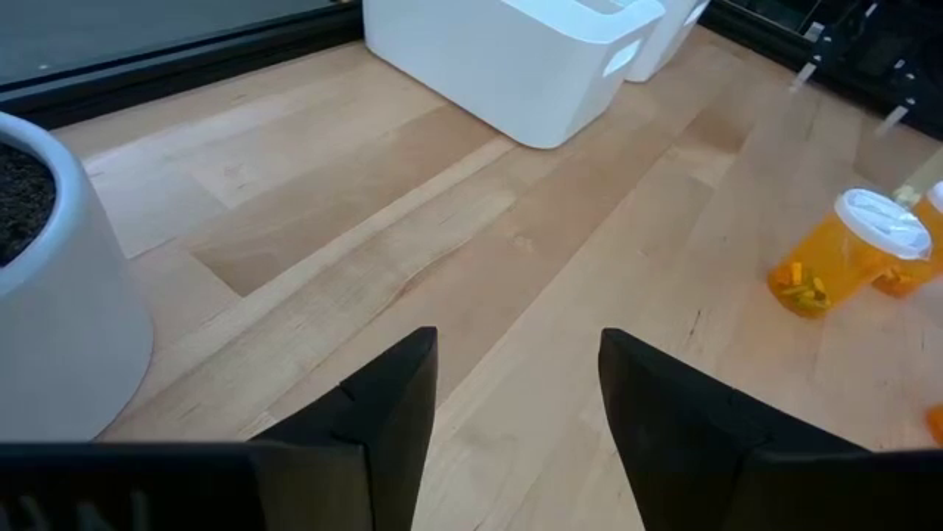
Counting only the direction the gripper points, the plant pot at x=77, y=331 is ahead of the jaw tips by 0.7 inches.
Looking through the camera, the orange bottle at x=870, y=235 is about 9.3 inches away.
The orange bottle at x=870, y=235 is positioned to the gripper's right.
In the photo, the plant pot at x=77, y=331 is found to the left of the gripper.
